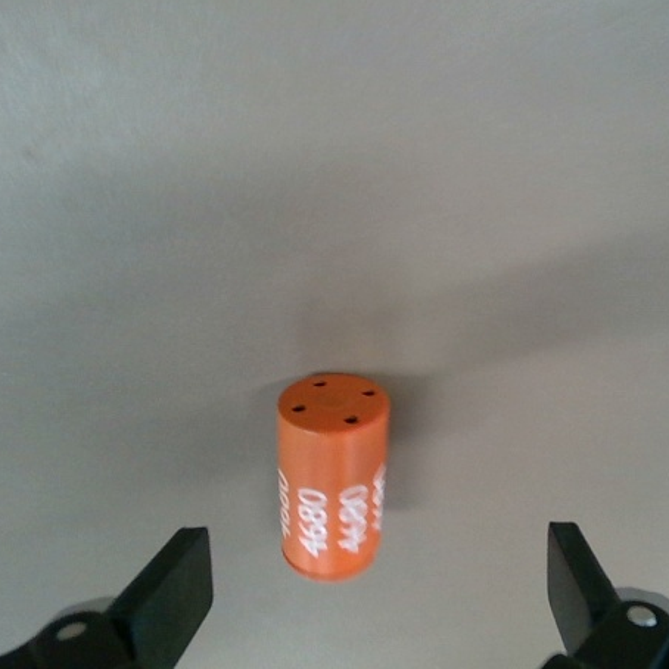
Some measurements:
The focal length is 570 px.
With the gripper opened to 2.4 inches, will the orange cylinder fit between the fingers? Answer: yes
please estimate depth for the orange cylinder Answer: about 8.9 inches
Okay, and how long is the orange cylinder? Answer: about 3.5 inches
